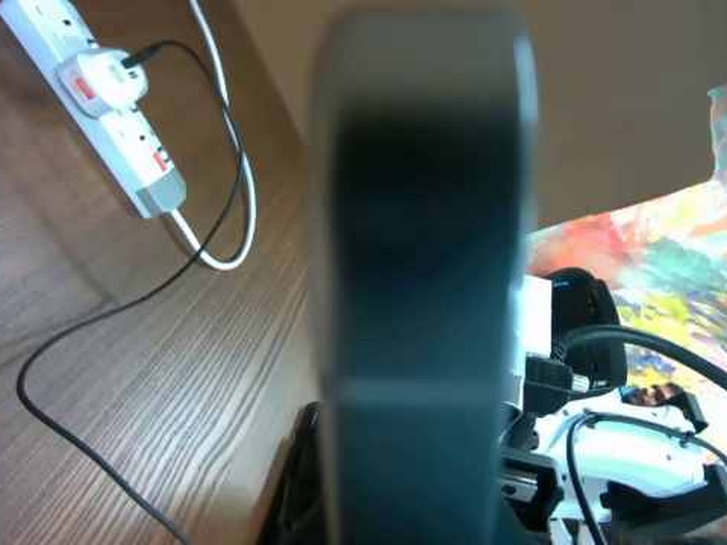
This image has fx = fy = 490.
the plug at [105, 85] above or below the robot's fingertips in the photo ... above
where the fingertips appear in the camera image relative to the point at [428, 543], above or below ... above
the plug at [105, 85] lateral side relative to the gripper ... left
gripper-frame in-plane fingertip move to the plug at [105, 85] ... left by 259 millimeters; up by 35 millimeters
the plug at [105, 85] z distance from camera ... 404 millimeters
